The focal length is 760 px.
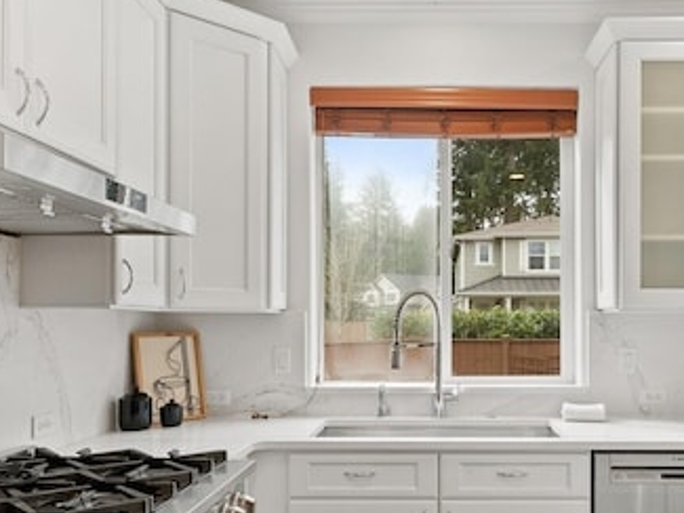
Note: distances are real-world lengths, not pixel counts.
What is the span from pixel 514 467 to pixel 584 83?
1663 millimetres

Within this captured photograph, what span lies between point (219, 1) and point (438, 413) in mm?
1822

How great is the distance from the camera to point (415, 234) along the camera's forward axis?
11.0 feet

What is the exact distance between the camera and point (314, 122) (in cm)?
333

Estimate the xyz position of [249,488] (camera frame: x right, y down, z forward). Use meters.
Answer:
(-0.30, 0.77, 2.50)

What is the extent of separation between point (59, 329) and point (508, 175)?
1.89 m

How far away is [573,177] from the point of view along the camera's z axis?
3.24 meters

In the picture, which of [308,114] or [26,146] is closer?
[26,146]

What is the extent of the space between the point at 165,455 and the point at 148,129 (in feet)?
3.40

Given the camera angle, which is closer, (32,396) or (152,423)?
(32,396)

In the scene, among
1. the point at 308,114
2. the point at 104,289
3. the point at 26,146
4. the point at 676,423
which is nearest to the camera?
the point at 26,146

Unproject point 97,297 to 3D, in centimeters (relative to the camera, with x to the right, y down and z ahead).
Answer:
(-70, 12, 229)

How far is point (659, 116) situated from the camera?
281cm

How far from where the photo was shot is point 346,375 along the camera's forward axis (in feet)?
10.8

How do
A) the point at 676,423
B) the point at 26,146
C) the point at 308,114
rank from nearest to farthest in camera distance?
the point at 26,146 < the point at 676,423 < the point at 308,114

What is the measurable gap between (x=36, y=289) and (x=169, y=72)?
0.90m

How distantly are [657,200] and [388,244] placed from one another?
1143 millimetres

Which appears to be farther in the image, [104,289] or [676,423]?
[676,423]

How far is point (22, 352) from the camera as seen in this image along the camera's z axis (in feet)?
7.60

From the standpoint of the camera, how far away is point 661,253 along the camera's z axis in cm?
278

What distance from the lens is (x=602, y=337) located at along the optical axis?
3.08 m

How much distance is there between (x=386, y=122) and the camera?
130 inches

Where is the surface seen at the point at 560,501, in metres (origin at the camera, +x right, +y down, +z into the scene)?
(0.73, 0.82, 2.44)
